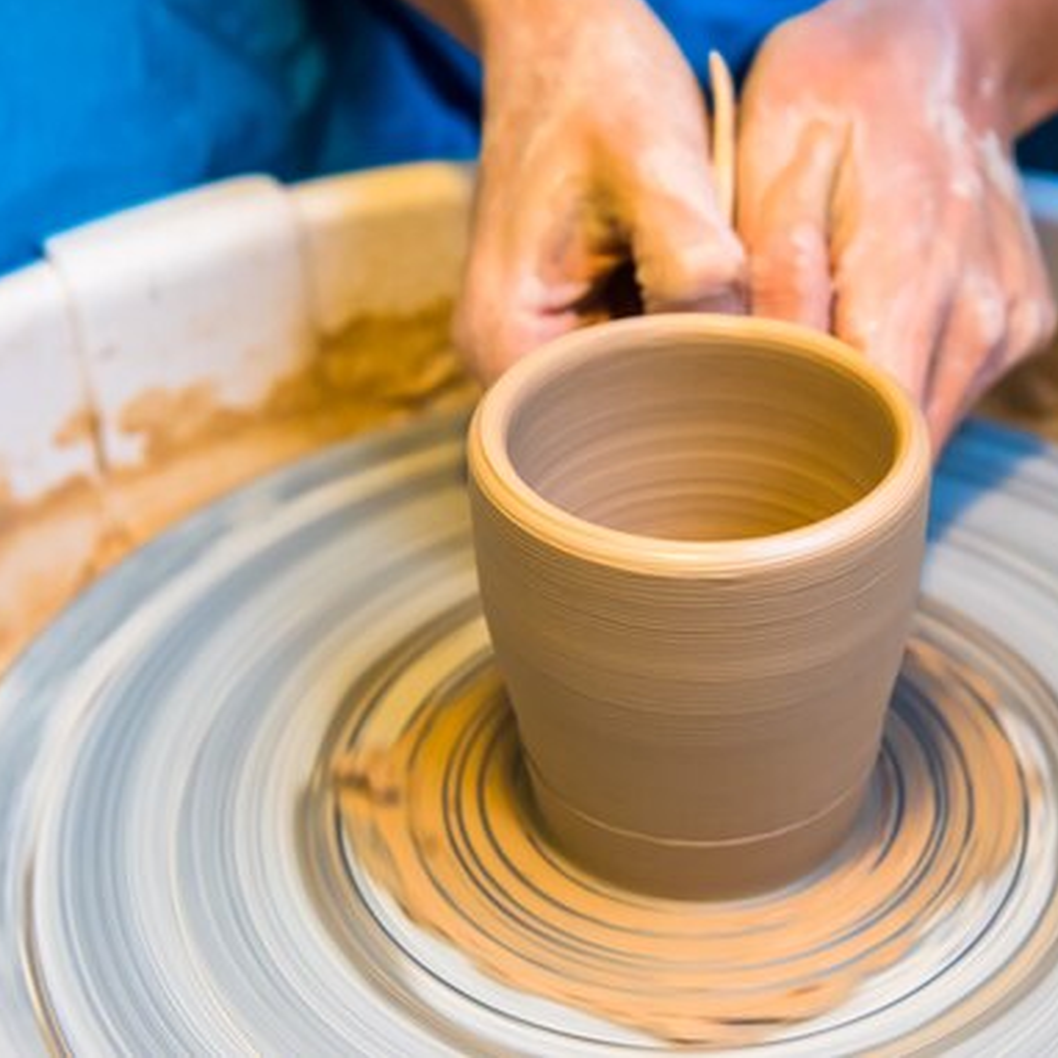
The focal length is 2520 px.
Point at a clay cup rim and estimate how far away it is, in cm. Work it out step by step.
Position in the image: (691, 552)
Endpoints: (469, 447), (929, 458)
Apparent span = √((929 − 469)² + (458 − 447)²) = 460 px
Physical span ≈ 9.0 cm
Distance from the camera = focal length × physical span ÷ apparent span = 2520 × 9.0 ÷ 460 = 49.3 cm
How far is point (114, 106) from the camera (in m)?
0.676
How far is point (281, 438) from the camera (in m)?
0.707
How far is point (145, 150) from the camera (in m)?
0.686
